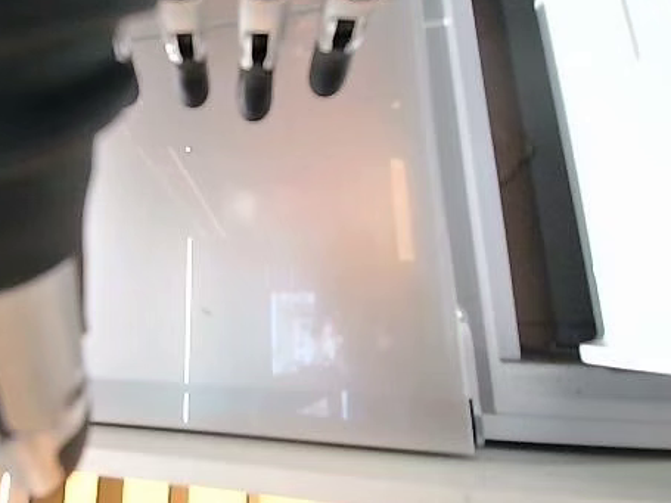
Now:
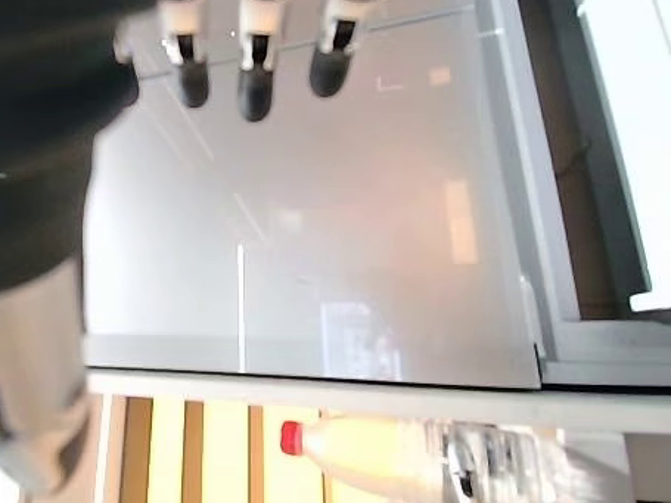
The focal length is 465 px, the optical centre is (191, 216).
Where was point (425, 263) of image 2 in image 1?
[351, 295]
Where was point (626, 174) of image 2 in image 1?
[579, 196]
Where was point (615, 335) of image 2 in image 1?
[559, 383]
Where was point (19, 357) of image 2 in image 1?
on the gripper
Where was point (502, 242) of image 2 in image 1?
[438, 272]
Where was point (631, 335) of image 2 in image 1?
[576, 384]
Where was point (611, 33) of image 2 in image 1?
[570, 29]
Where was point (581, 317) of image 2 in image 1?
[521, 355]
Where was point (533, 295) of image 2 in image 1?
[470, 339]
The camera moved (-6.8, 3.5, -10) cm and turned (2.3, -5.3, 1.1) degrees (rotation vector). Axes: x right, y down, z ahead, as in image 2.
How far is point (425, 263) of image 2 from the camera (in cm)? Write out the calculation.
Same point in image 1: (351, 295)
Lens distortion: small
Without the rotation = (351, 295) rotated by (-2.3, 5.3, -1.1) degrees = (404, 314)
Disparity in y = 314 - 263 = 51 px
Pixels from centre = 314 - 216 = 98 px
Depth = (focal length · move down - pixels from centre · move ahead) / disparity = (465 · 3.5 - 98 · (-10)) / 51 = (1627.5 - (-980)) / 51 = 2607.5 / 51 = 51.1 cm
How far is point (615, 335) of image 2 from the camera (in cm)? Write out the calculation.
Same point in image 1: (559, 383)
Lens distortion: small
Without the rotation = (559, 383) rotated by (-2.3, 5.3, -1.1) degrees = (645, 411)
Disparity in y = 411 - 335 = 76 px
Pixels from centre = 411 - 216 = 195 px
Depth = (focal length · move down - pixels from centre · move ahead) / disparity = (465 · 3.5 - 195 · (-10)) / 76 = (1627.5 - (-1950)) / 76 = 3577.5 / 76 = 47.1 cm
